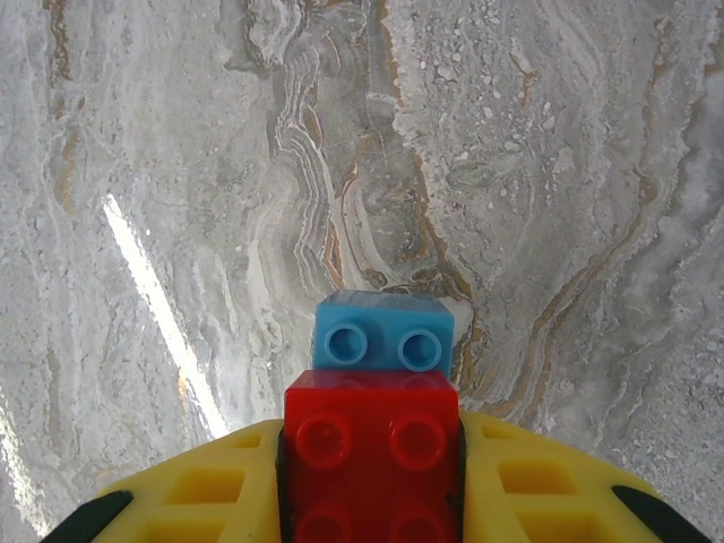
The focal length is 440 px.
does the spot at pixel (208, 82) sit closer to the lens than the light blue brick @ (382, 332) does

no

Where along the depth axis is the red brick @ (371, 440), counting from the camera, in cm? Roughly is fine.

8

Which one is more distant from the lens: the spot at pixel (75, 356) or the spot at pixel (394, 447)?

spot at pixel (75, 356)

